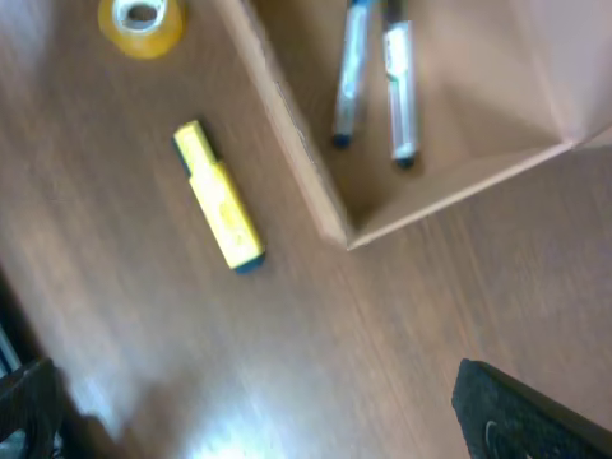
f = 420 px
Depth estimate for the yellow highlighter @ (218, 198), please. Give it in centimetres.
approx. 30.6 cm
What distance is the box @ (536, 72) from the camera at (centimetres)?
approx. 23.1 cm
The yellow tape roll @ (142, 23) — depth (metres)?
approx. 0.304 m
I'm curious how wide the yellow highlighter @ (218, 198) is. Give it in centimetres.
approx. 2.8 cm
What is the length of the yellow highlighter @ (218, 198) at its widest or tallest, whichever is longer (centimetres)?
approx. 11.9 cm
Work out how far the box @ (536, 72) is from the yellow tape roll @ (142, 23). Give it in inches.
approx. 10.3 in
